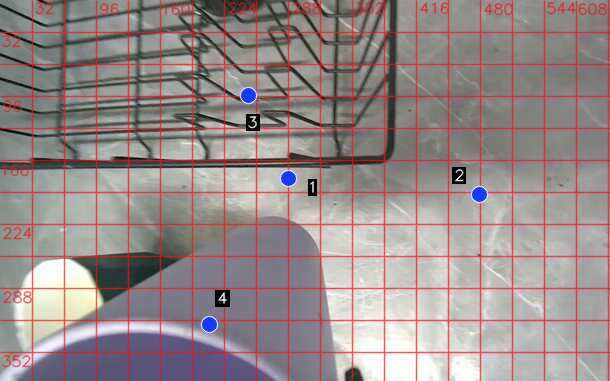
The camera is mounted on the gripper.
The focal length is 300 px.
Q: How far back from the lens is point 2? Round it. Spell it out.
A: Twenty-seven centimetres.
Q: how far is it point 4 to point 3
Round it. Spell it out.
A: Thirty-one centimetres.
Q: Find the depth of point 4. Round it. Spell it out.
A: Six centimetres.
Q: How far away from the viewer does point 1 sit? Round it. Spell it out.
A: Thirty-two centimetres.
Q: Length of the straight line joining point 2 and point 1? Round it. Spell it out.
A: Nineteen centimetres.
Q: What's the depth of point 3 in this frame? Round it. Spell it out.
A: Thirty-five centimetres.
